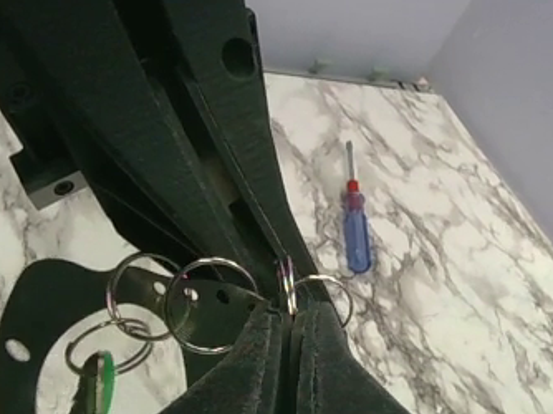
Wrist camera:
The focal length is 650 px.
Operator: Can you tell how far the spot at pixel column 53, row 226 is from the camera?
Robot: 0.535 m
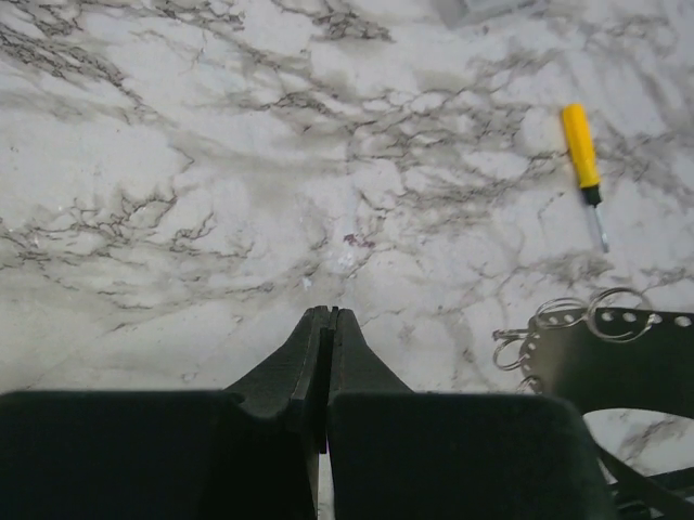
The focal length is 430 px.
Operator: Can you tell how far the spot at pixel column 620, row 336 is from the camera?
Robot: 0.421 m
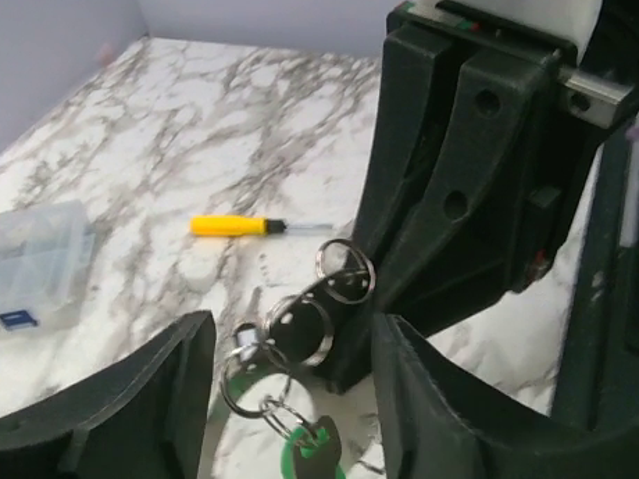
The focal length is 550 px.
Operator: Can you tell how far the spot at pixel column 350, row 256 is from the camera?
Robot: 0.192 m
